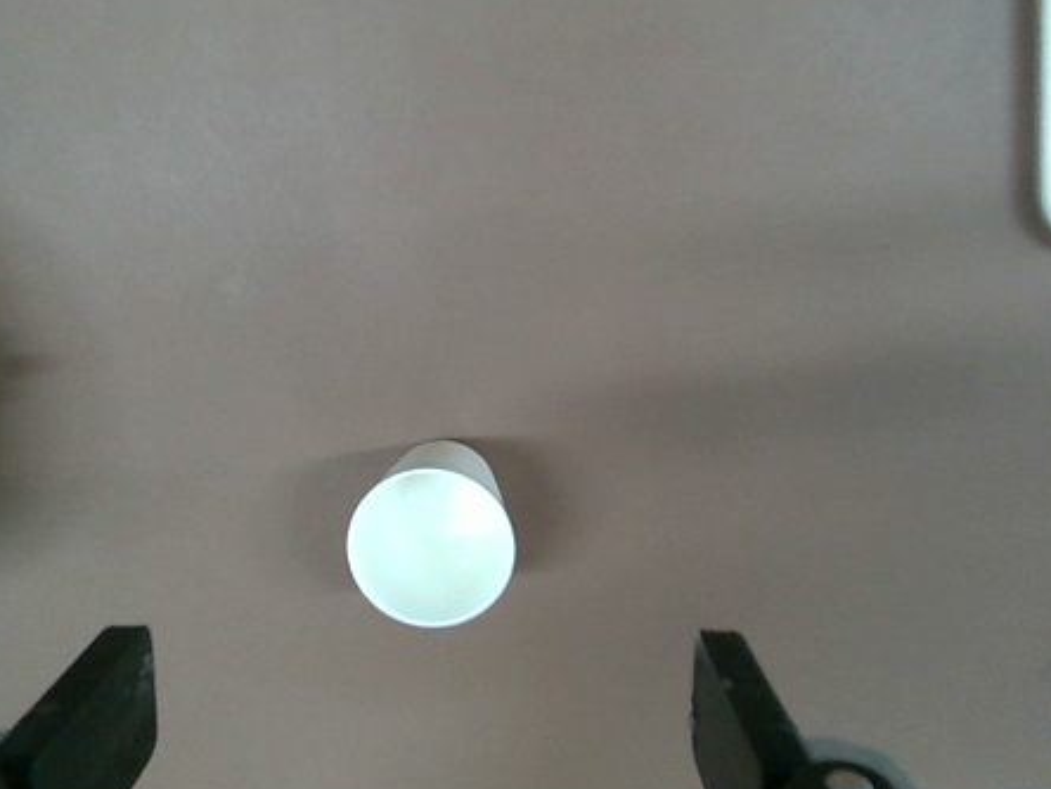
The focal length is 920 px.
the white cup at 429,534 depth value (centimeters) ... 41.8
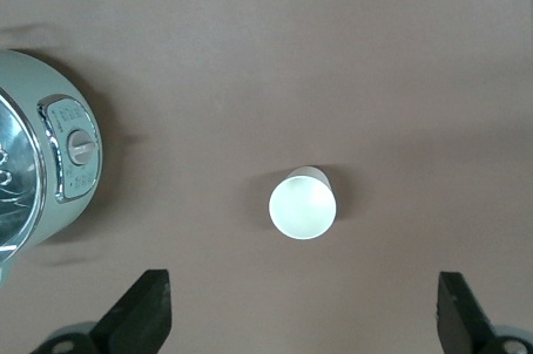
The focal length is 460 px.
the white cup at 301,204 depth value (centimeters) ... 50.8
